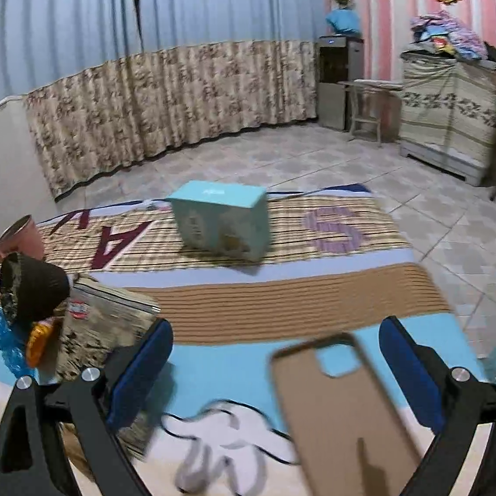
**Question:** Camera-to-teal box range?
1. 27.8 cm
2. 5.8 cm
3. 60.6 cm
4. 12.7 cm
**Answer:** 1. 27.8 cm

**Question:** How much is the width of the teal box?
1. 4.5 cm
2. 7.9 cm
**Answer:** 2. 7.9 cm

